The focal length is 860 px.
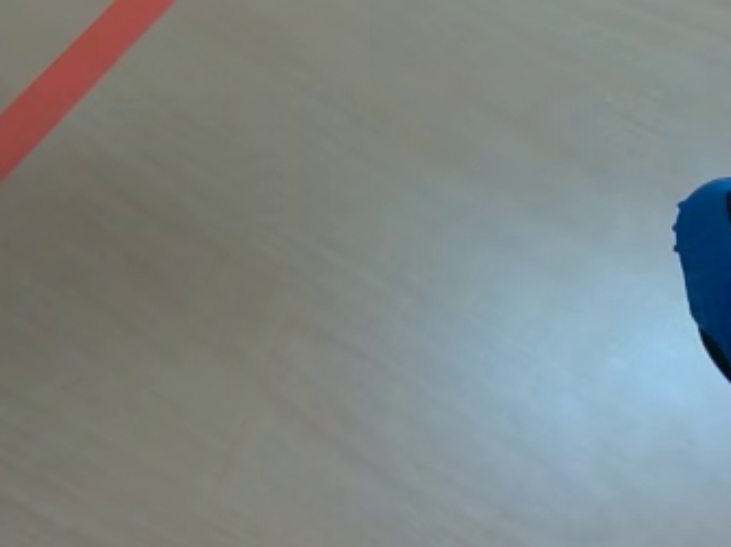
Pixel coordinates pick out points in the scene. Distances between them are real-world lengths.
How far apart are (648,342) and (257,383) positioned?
0.463ft

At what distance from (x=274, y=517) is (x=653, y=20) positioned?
0.259 metres

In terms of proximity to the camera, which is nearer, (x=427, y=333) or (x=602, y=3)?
(x=427, y=333)

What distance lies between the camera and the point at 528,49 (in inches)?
13.96

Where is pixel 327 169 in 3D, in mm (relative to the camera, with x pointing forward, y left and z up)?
(328, 14, 40)

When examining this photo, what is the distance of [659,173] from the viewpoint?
33.7cm

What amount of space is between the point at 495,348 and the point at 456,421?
0.097ft

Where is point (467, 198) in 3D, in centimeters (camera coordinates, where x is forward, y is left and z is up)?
(32.8, -3.9, 2.9)

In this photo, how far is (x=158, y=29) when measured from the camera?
13.65 inches

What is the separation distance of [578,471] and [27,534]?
0.581 ft

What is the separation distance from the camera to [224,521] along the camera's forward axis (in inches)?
11.05

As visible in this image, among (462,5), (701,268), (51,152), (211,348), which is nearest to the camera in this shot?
(701,268)

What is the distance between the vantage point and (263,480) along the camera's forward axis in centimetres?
28.6

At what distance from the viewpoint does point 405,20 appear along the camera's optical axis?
0.356 meters

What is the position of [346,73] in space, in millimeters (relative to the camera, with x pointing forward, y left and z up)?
(345, 7, 82)

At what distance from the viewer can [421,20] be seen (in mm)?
356

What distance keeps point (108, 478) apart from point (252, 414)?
0.049m

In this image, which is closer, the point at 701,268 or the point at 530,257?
the point at 701,268

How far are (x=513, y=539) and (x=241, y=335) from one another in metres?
0.113

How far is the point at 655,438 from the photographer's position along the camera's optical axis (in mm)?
299

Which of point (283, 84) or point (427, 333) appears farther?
point (283, 84)

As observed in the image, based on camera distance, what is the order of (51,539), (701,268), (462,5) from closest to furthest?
(701,268)
(51,539)
(462,5)

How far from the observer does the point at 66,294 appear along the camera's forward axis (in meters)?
0.303
